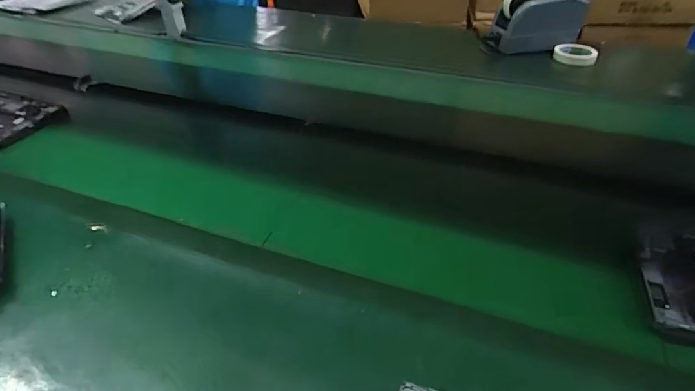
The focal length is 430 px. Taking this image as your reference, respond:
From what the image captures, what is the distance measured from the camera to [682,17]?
138.9 centimetres

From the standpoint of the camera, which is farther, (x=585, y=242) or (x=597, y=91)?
(x=597, y=91)

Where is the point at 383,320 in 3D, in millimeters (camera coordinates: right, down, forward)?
(42, 143, 499)

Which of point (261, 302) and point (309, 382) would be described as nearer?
point (309, 382)

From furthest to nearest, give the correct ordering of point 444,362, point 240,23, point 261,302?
point 240,23, point 261,302, point 444,362

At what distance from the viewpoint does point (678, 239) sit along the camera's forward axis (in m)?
0.581

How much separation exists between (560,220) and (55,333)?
101.2cm

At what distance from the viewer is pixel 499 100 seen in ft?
4.546

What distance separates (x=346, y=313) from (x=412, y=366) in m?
0.096

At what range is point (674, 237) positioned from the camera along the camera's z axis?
0.589 metres

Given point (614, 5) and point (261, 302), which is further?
point (614, 5)

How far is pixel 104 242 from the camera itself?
24.38 inches

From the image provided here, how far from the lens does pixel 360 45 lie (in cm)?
152.7

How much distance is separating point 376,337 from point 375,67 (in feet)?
4.024

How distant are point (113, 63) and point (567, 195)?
1895mm

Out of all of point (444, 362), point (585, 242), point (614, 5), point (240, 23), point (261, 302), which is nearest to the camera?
point (444, 362)

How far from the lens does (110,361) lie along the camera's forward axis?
1.621 ft

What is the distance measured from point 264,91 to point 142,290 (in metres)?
1.353

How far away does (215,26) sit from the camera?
5.116 ft

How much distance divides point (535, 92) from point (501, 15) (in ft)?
0.803

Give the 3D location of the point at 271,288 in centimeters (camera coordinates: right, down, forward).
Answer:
(-9.6, 11.8, 54.8)

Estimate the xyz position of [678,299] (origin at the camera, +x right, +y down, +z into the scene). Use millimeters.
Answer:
(387, 122, 508)

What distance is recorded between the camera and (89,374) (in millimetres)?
479
